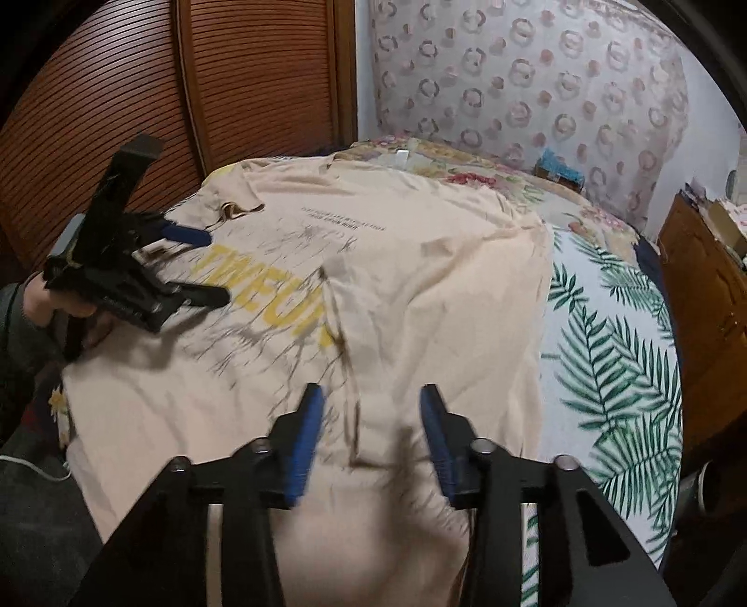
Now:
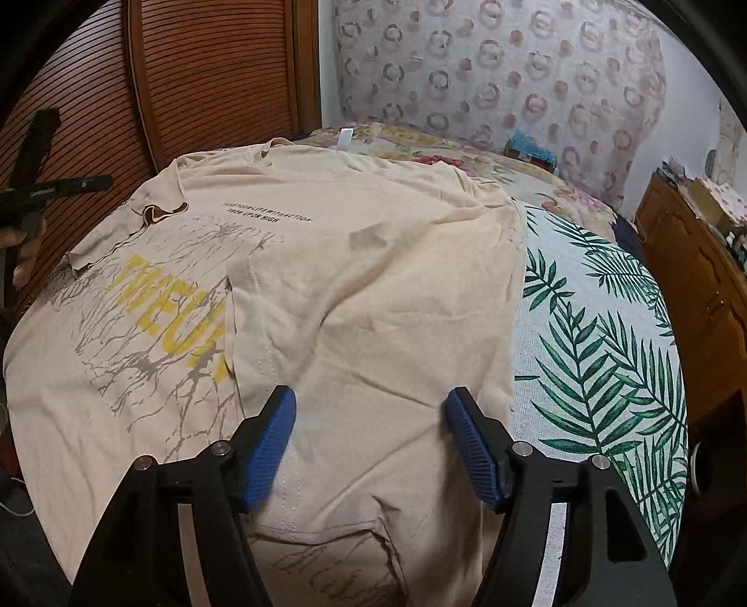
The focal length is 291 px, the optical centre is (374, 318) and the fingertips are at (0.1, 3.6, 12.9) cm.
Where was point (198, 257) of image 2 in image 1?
[288, 251]
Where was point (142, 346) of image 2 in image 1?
[241, 320]
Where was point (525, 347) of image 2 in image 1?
[550, 336]
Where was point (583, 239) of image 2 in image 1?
[599, 257]
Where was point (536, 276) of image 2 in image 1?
[559, 285]
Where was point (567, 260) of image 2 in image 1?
[585, 274]
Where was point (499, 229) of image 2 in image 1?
[532, 246]
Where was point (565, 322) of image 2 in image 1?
[581, 321]
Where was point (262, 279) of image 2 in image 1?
[355, 272]
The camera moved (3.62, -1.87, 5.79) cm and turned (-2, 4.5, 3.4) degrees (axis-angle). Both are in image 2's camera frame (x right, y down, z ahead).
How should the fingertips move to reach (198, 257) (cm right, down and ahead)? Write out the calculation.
Same point in image 1: (288, 251)
Lens distortion: too large to triangulate
Depth by eye ≈ 20.6 cm
Right of the camera ≈ -14.7 cm
Down from the camera ≈ -5.1 cm
Offset = (right, down, depth) − fingertips = (-14.7, -5.1, 20.6) − (0.1, 3.6, 12.9) = (-14.8, -8.7, 7.7) cm
If I closed now, would that point be between the fingertips? no
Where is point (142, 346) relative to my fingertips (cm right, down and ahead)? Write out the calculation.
Same point in image 1: (241, 320)
Lens distortion: too large to triangulate
Depth by eye ≈ 15.4 cm
Right of the camera ≈ -16.3 cm
Down from the camera ≈ 2.0 cm
Offset = (right, down, depth) − fingertips = (-16.3, 2.0, 15.4) − (0.1, 3.6, 12.9) = (-16.4, -1.6, 2.5) cm
If I closed now, would that point be between the fingertips? no
